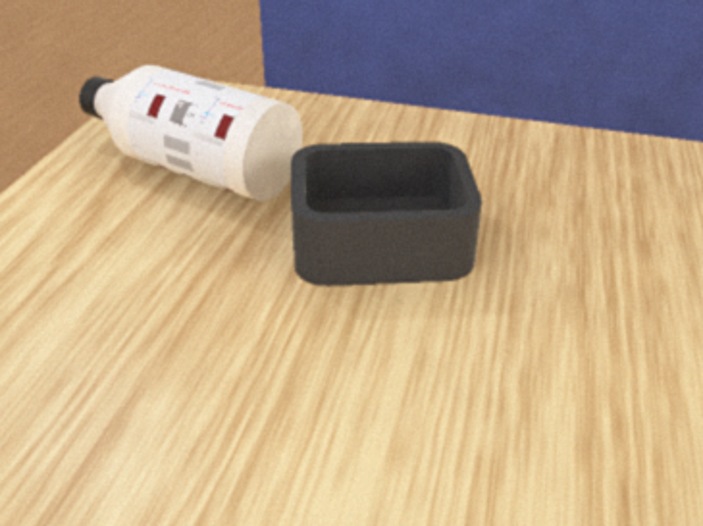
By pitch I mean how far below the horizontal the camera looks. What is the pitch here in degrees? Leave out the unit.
38

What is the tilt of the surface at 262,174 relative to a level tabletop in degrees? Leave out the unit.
90

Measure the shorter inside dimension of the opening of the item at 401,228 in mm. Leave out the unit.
72

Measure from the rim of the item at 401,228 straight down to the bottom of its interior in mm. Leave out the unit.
37

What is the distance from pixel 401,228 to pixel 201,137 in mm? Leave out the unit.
152

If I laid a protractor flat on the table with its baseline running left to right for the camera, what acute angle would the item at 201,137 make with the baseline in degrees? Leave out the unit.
31

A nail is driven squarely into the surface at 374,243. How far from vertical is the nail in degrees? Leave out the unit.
90

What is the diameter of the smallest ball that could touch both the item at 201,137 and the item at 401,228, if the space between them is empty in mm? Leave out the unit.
24

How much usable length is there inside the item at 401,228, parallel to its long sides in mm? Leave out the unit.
94

